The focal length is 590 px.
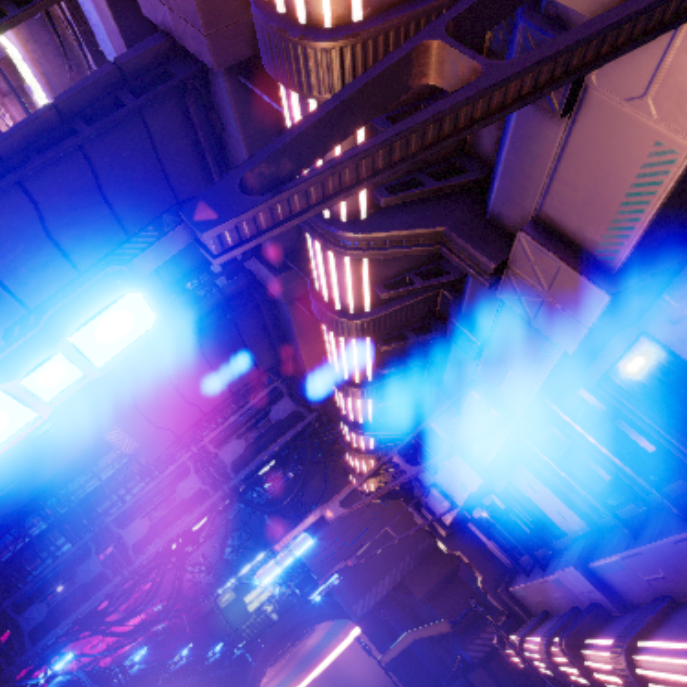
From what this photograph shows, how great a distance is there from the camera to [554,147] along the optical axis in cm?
370

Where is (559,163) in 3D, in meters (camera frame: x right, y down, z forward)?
(1.27, -1.07, 3.77)

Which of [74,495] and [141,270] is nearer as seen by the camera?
[141,270]

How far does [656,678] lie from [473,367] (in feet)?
11.2

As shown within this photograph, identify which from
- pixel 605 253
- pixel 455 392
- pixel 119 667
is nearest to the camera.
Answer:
pixel 605 253

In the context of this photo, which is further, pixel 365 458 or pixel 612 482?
pixel 365 458

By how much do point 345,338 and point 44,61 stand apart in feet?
25.4

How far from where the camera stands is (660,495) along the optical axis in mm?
5671

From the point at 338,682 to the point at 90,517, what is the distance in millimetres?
63935

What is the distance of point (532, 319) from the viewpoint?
4.84m

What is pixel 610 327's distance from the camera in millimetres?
4559

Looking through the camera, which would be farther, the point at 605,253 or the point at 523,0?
the point at 605,253

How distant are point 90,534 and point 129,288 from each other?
24118 millimetres

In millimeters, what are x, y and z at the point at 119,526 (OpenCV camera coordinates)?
(-9220, 7555, 22790)

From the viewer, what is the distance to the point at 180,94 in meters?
7.32

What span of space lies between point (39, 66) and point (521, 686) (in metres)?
27.6

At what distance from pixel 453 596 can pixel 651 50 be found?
28.1m

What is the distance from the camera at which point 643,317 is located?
187 inches

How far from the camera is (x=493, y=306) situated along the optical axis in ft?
17.8

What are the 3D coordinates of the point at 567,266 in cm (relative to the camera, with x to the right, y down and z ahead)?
(144, -49, 411)

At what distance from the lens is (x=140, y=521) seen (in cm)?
2246

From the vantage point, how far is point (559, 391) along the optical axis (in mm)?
6144

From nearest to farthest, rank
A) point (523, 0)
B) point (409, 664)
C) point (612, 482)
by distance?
point (523, 0)
point (612, 482)
point (409, 664)
